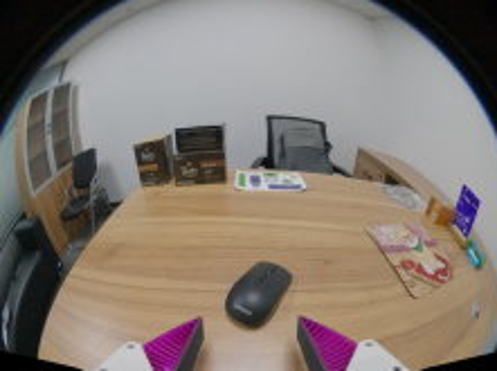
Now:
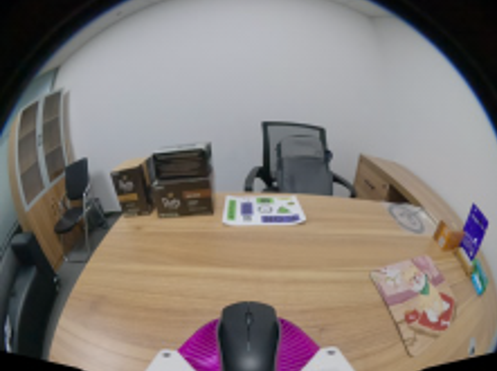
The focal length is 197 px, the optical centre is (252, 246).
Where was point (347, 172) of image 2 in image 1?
[346, 163]
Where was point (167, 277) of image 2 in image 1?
[186, 225]
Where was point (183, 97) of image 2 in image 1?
[191, 92]
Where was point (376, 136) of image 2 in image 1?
[374, 131]
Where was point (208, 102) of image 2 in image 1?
[215, 97]
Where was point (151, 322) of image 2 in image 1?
[171, 257]
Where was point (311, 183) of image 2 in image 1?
[312, 171]
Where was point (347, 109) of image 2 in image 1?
[346, 105]
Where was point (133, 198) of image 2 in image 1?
[153, 169]
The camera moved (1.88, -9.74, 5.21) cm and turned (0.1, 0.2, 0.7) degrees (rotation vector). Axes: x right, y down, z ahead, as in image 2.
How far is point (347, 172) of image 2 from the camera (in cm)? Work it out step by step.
Match in image 1: (346, 163)
Lens distortion: too large to triangulate
Estimated depth ≈ 150.6 cm
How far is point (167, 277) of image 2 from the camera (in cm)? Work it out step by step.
Match in image 1: (186, 225)
Lens distortion: too large to triangulate
Estimated depth ≈ 33.0 cm
